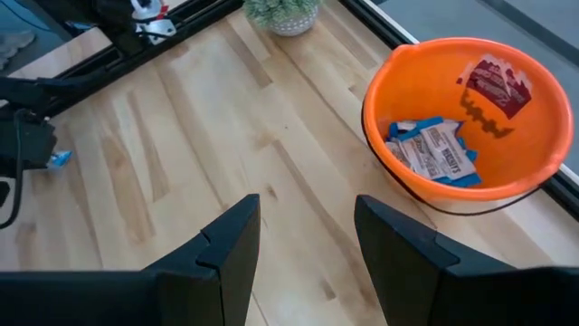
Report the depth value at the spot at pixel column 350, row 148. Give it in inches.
16.3 in.

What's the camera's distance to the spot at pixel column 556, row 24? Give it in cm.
137.5 cm.

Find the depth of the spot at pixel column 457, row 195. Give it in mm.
233 mm.

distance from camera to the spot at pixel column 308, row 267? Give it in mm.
361 mm.

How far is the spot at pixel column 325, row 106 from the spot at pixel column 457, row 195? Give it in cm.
25.3 cm.

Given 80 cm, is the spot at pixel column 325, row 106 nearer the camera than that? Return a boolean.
True

